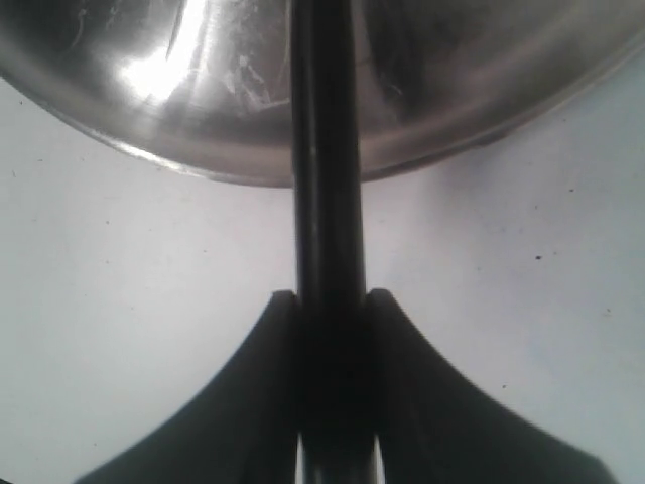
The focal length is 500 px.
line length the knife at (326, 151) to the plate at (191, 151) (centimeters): 6.6
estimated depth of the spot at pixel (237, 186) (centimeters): 17.5
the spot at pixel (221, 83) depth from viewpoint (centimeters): 15.2
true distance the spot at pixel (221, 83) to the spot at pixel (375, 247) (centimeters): 7.3
